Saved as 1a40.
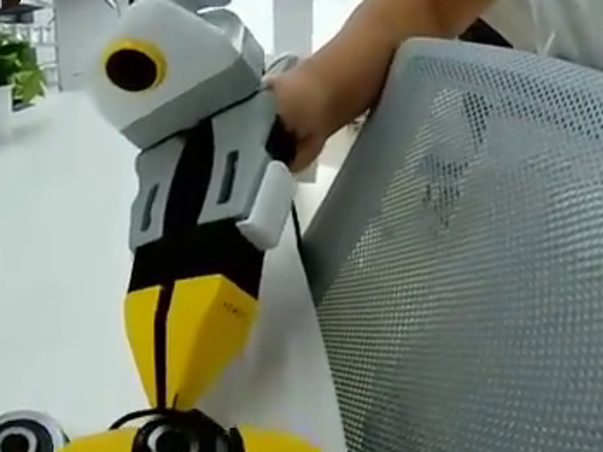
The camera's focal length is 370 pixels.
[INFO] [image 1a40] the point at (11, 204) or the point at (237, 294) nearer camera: The point at (237, 294).
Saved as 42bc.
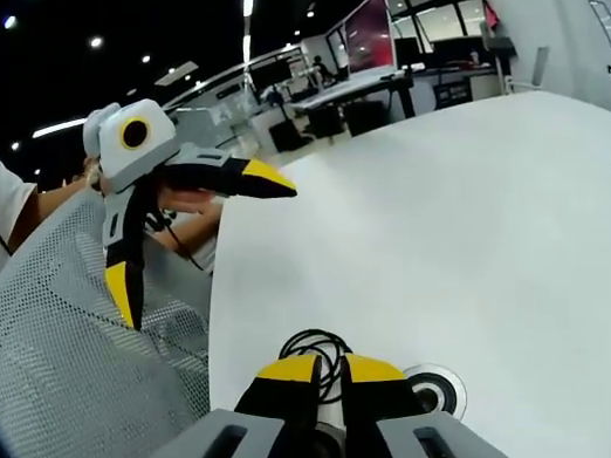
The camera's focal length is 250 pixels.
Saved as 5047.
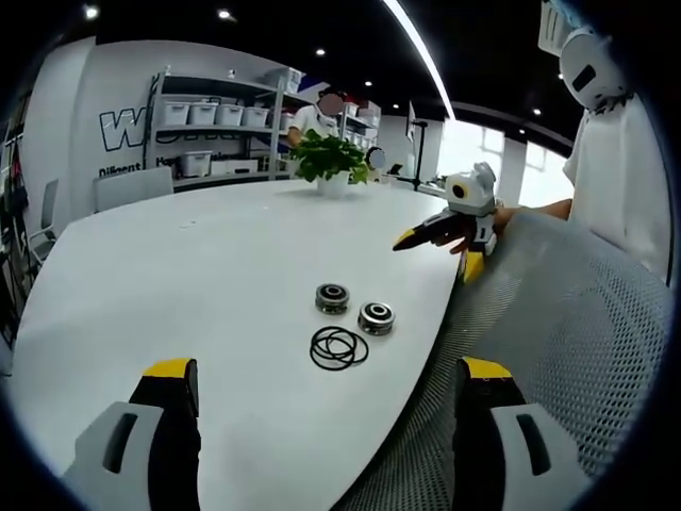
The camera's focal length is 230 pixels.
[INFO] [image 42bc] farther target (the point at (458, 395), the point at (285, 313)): The point at (285, 313).
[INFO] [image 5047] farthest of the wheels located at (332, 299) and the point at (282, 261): The point at (282, 261).
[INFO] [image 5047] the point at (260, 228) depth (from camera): 522 mm.
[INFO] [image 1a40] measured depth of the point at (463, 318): 157 mm.
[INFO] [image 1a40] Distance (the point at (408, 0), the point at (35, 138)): 709 mm.
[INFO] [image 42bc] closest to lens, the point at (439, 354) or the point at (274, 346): The point at (439, 354).
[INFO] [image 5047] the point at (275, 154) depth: 2335 mm.
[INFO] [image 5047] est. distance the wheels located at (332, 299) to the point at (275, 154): 2525 mm.
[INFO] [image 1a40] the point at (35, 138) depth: 591 mm.
